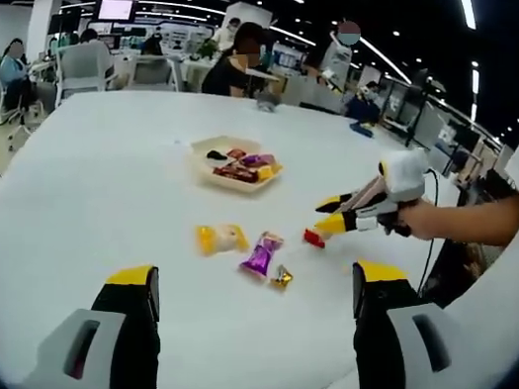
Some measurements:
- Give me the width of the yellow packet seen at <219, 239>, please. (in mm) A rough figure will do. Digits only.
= 42
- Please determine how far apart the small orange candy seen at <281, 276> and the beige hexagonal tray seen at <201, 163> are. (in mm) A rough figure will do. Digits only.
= 293
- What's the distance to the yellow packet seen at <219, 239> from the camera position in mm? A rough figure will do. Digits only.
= 287
